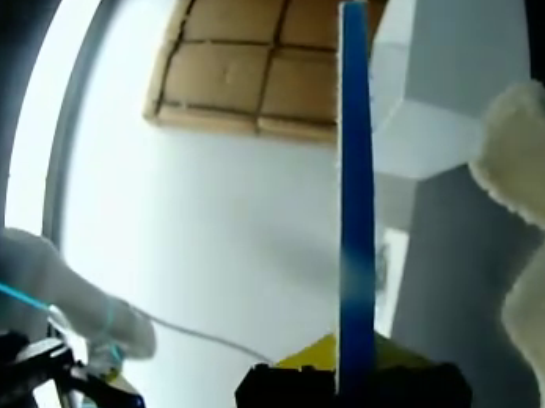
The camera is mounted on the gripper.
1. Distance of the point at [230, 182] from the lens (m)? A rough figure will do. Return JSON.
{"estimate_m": 1.6}
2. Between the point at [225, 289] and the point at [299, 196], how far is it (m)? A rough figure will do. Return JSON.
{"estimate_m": 0.6}
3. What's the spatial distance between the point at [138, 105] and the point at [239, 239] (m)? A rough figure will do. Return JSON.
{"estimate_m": 0.9}
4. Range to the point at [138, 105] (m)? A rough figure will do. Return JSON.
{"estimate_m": 1.7}
